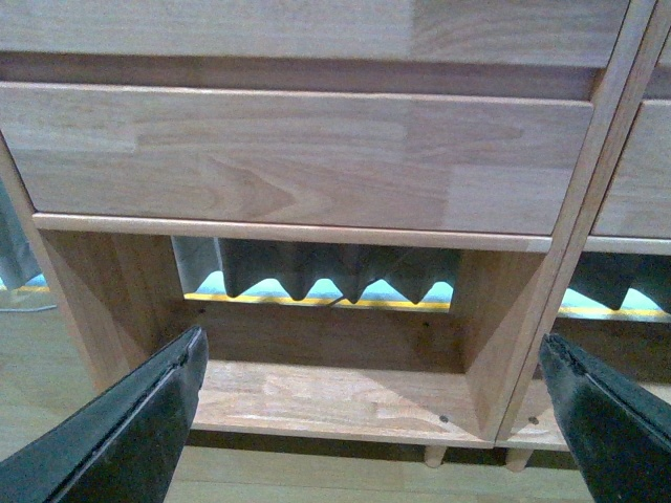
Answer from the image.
Where along the depth axis is the pale wooden floor at [316, 483], counting from the camera (centimeters)? No need to be exact. Number only. 73
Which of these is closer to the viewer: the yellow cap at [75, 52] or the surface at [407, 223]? No yellow cap visible.
